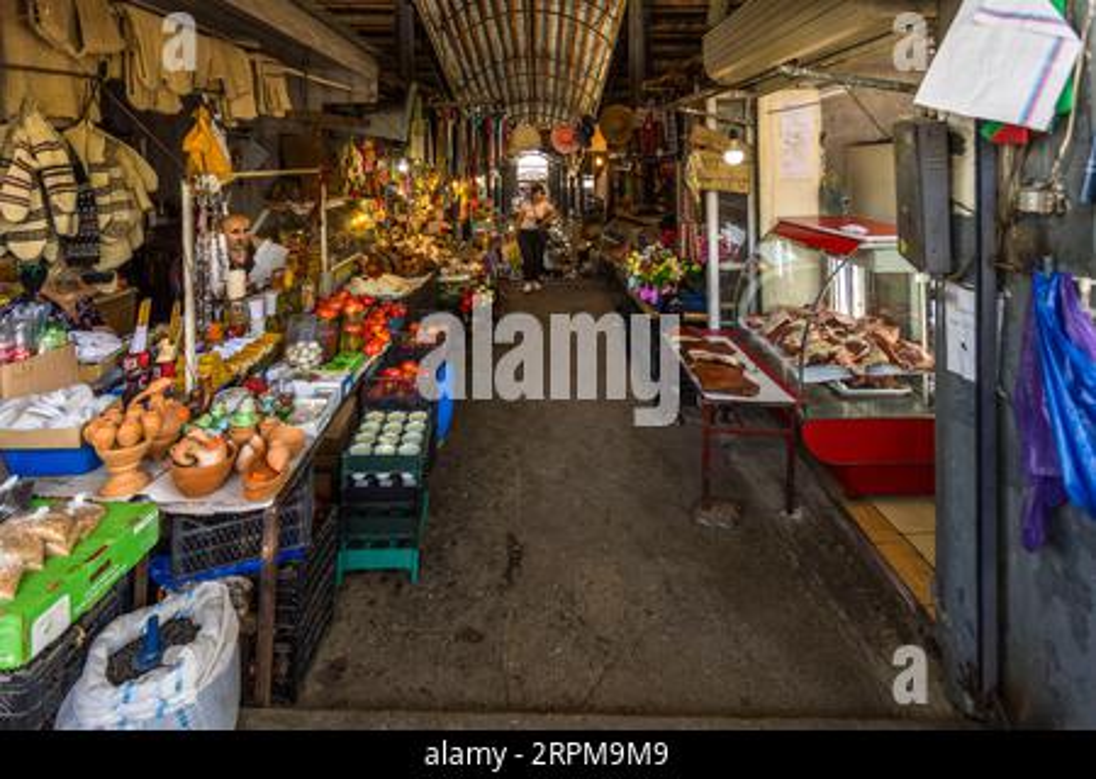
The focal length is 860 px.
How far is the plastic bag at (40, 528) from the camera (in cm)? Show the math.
Edge pixels: (9, 527), (79, 527)
Actual size ≈ 22.5 cm
Size in pixels = 79 − 9 = 70 px
Depth = focal length × actual size ÷ size in pixels = 860 × 22.5 ÷ 70 = 276.4 cm
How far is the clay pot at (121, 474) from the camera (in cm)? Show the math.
Edge pixels: (124, 447), (124, 499)
Actual size ≈ 20.7 cm
Size in pixels = 499 − 447 = 52 px
Depth = focal length × actual size ÷ size in pixels = 860 × 20.7 ÷ 52 = 342.3 cm
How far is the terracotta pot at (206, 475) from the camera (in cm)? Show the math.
Edge pixels: (170, 474), (234, 460)
Actual size ≈ 25.9 cm
Size in pixels = √((234 − 170)² + (474 − 460)²) = 66 px
Depth = focal length × actual size ÷ size in pixels = 860 × 25.9 ÷ 66 = 337.5 cm
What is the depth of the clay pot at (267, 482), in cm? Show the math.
Edge pixels: (241, 478), (288, 478)
Actual size ≈ 18.7 cm
Size in pixels = 288 − 241 = 47 px
Depth = focal length × actual size ÷ size in pixels = 860 × 18.7 ÷ 47 = 342.2 cm
